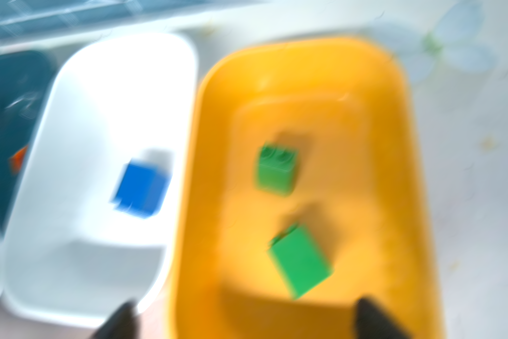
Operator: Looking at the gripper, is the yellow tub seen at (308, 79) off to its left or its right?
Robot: right
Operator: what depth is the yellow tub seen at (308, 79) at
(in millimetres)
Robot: 253 mm
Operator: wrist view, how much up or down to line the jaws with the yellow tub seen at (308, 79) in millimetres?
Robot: up by 39 mm
